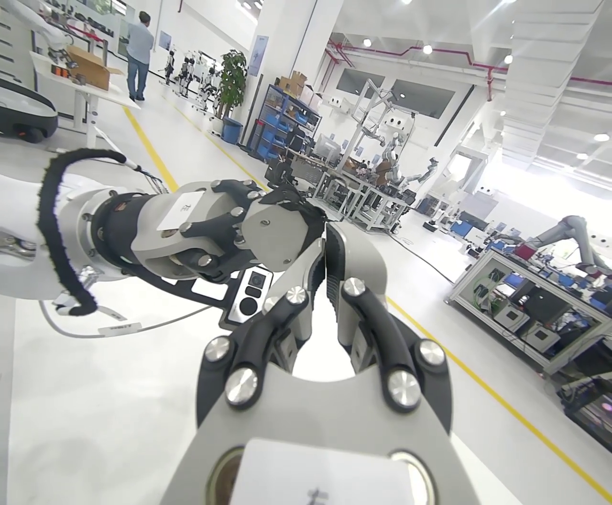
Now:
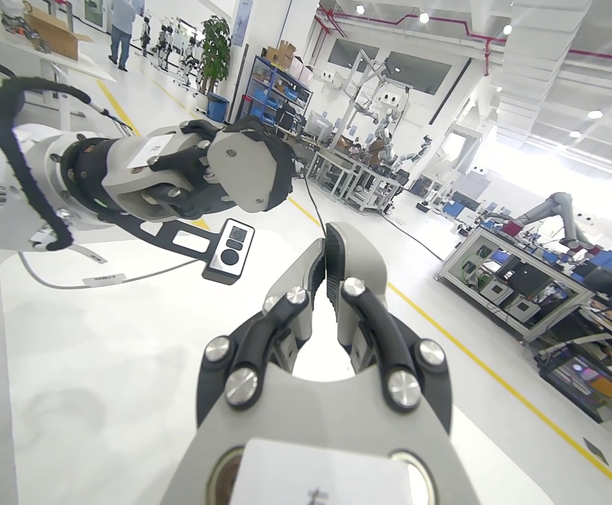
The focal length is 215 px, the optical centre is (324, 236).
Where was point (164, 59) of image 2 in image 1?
[185, 86]
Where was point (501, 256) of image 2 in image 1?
[514, 279]
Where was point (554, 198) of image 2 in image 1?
[567, 221]
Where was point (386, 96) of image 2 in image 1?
[392, 120]
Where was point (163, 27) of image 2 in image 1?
[186, 59]
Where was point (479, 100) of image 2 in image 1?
[483, 123]
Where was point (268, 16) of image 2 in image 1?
[282, 49]
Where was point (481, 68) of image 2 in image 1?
[484, 94]
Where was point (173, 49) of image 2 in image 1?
[193, 78]
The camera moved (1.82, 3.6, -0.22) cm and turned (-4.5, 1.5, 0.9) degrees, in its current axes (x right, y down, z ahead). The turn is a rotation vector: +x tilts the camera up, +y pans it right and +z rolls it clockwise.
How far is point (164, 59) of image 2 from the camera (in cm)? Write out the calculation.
Match in image 1: (185, 86)
Lens distortion: small
With the camera's turn undone = (185, 86) rotated by (4.5, -1.5, -0.9) degrees = (165, 59)
Shift in x = 165 - 164 = 1 px, too small to triangulate
Depth ≈ 568.1 cm
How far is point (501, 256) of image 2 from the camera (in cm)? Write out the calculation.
Match in image 1: (514, 279)
Lens distortion: small
With the camera's turn undone = (514, 279) rotated by (4.5, -1.5, -0.9) degrees = (503, 258)
Shift in x = 503 - 501 = 2 px, too small to triangulate
Depth ≈ 306.1 cm
